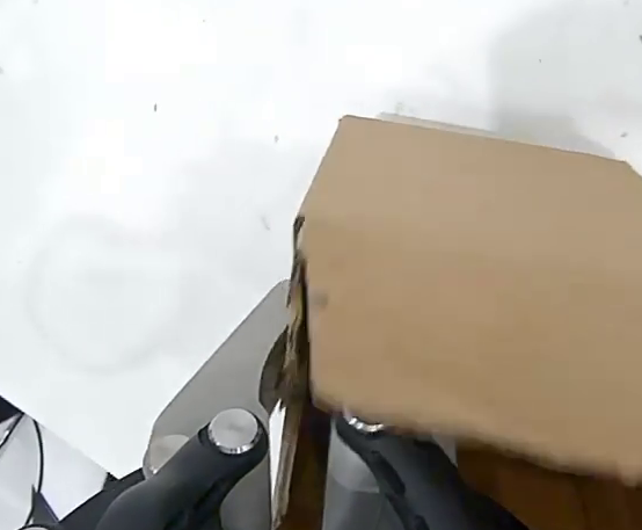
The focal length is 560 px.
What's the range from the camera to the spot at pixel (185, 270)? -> 22.1 cm
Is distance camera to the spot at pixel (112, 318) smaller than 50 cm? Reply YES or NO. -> YES
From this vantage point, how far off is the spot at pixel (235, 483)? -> 8.1 cm
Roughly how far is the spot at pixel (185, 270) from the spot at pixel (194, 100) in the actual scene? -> 6.5 cm
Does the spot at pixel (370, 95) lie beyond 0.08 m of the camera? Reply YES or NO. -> YES
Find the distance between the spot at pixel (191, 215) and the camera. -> 21.2 cm
